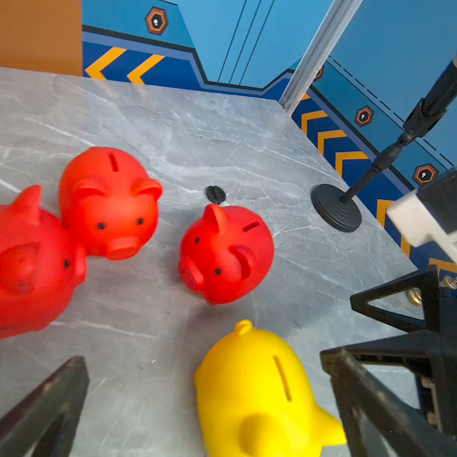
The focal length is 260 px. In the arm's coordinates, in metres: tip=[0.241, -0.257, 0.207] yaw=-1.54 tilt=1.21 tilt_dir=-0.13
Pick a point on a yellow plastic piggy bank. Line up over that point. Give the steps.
Yellow plastic piggy bank: pixel (262, 416)
Where the gripper would land: (131, 422)
Error right in the image ≈ 0.079 m
Error up in the image ≈ -0.002 m
Image right, in the arm's axes = (cos(yaw), sin(yaw)) = (cos(-1.54), sin(-1.54)) = (0.031, -1.000)
Image up, in the arm's axes = (-sin(yaw), cos(yaw)) = (1.000, 0.031)
Move = error right · image right + error up · image up = 0.079 · (0.031, -1.000) + (-0.002) · (1.000, 0.031) = (0.000, -0.079) m
New position = tip + move = (0.241, -0.257) + (0.000, -0.079) = (0.241, -0.336) m
Distance to move = √(0.000² + (-0.079)²) = 0.079 m
Lined up before moving (within 0.02 m)? 0.079 ≥ 0.02, so no
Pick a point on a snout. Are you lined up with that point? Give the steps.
Snout: pixel (190, 275)
Where the gripper would land: (131, 422)
Error right in the image ≈ 0.030 m
Error up in the image ≈ 0.115 m
Image right, in the arm's axes = (cos(yaw), sin(yaw)) = (cos(-1.54), sin(-1.54)) = (0.031, -1.000)
Image up, in the arm's axes = (-sin(yaw), cos(yaw)) = (1.000, 0.031)
Move = error right · image right + error up · image up = 0.030 · (0.031, -1.000) + 0.115 · (1.000, 0.031) = (0.116, -0.026) m
New position = tip + move = (0.241, -0.257) + (0.116, -0.026) = (0.357, -0.283) m
Distance to move = √(0.116² + (-0.026)²) = 0.119 m
Lined up (within 0.02 m)? 0.119 ≥ 0.02, so no
